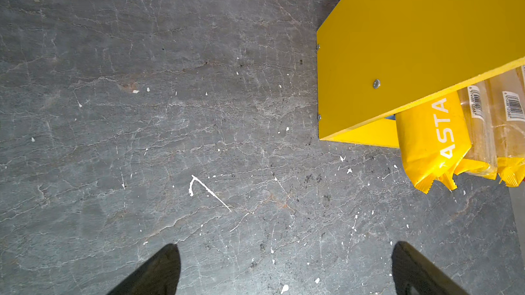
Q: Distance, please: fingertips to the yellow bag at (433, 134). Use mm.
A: Distance is 197 millimetres.
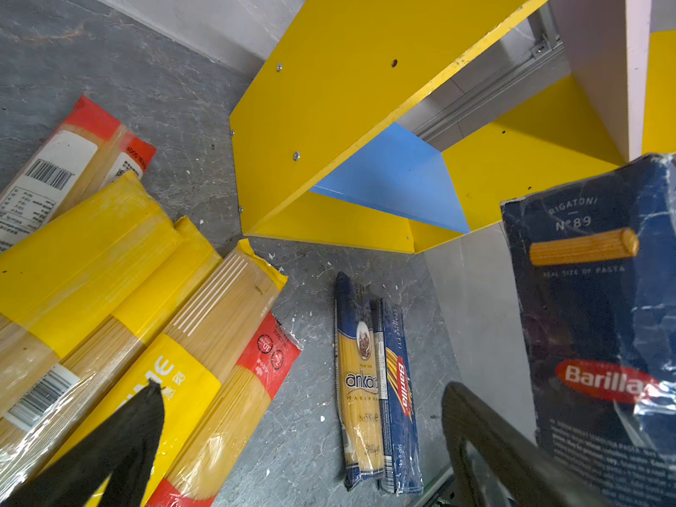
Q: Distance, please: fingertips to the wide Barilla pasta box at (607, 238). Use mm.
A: Distance is 170 millimetres.
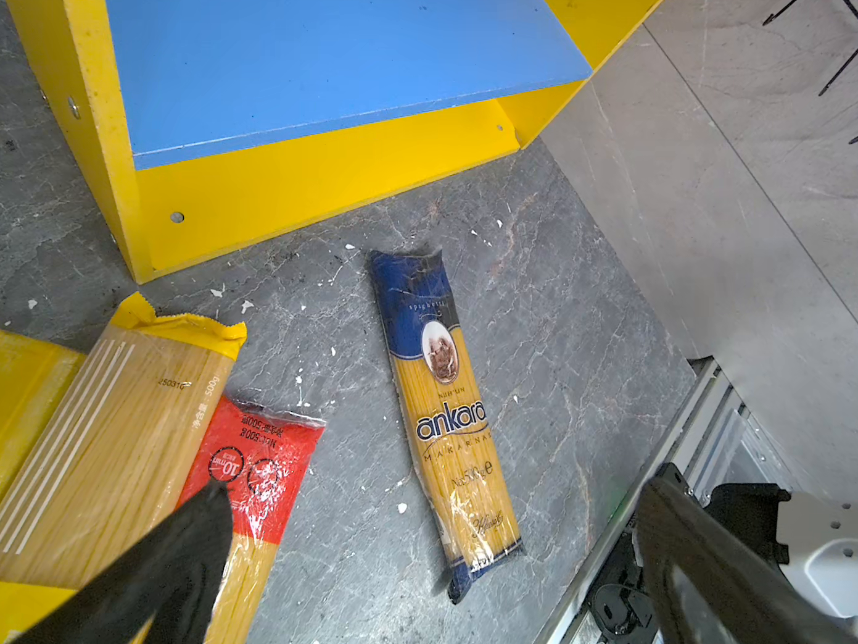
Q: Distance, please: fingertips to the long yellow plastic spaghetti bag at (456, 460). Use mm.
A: Distance is 273 millimetres.
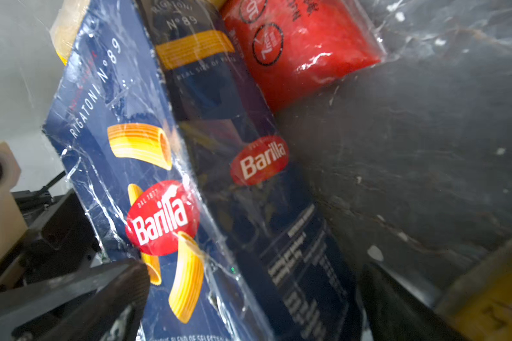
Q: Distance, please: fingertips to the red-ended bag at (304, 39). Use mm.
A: Distance is 105 millimetres.
